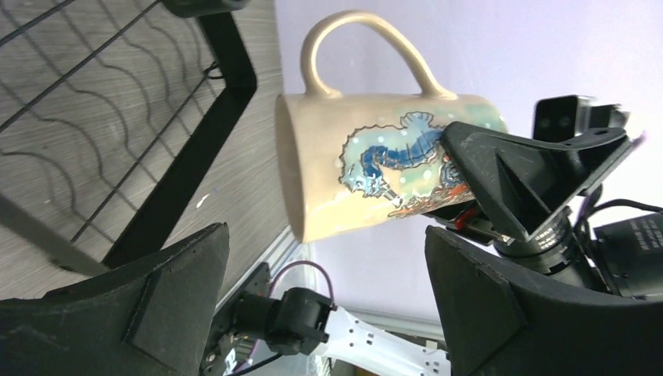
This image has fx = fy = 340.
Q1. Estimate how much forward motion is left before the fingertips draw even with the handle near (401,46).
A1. 11.4 centimetres

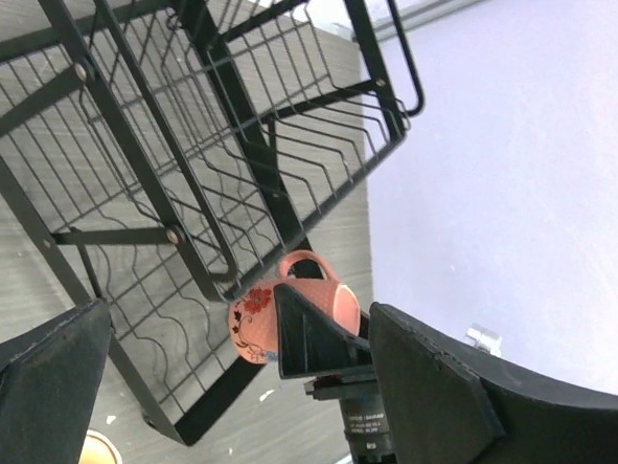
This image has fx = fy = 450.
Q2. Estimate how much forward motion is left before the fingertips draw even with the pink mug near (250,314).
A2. 14.3 centimetres

